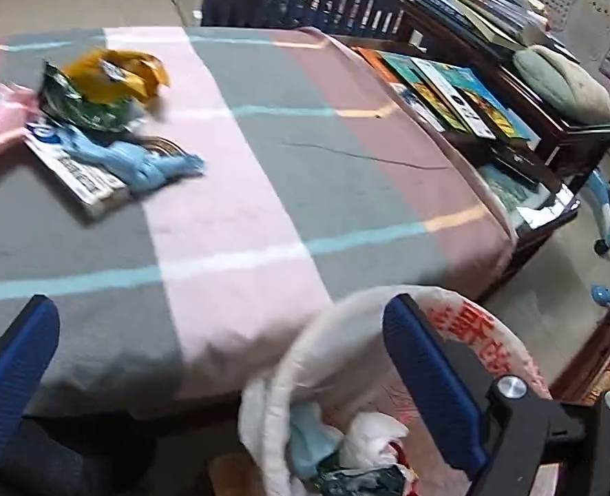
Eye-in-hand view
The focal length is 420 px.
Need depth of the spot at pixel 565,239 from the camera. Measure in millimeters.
1502 mm, roughly.
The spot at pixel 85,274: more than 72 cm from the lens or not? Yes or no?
No
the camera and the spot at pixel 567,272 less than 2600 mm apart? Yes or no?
Yes
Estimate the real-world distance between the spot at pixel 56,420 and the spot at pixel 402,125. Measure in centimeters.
About 55.3 cm.
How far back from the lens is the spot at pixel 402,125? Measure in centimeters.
58.7 cm or so.
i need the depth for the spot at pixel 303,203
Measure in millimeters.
423 mm.
